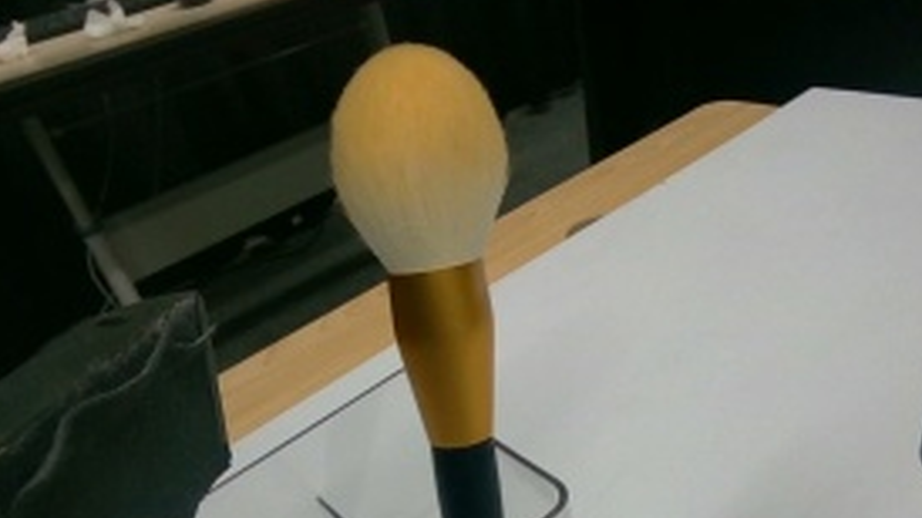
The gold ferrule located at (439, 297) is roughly 21 millimeters across.
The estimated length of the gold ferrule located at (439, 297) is 44 millimeters.
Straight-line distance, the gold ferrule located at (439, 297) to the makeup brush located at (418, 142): 35 millimeters.
